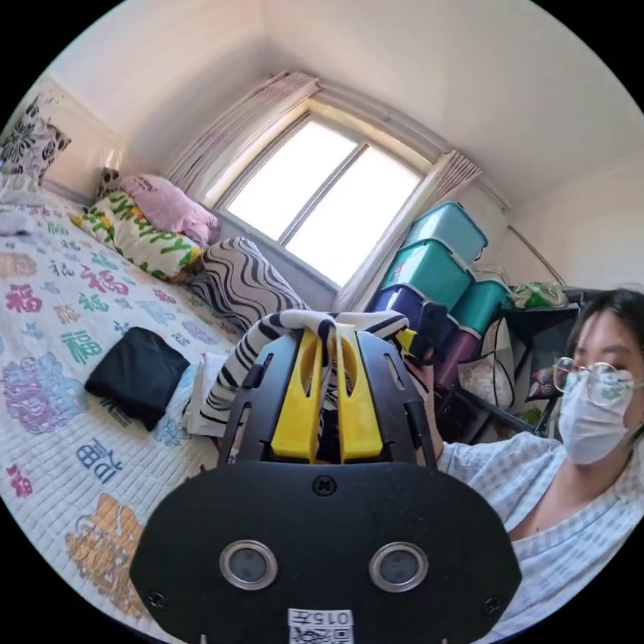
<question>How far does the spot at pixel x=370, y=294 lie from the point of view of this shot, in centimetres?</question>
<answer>About 151.0 cm.</answer>
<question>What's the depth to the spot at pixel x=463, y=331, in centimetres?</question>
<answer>Roughly 110.9 cm from the viewpoint.</answer>
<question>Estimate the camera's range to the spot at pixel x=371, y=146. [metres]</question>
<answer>1.871 m from the camera.</answer>
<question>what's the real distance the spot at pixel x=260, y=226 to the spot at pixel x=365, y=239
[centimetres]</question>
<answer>The distance is about 103.4 cm.</answer>
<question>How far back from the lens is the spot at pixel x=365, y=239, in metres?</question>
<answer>Close to 1.909 m.</answer>
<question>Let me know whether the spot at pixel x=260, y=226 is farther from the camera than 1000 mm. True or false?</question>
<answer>True</answer>
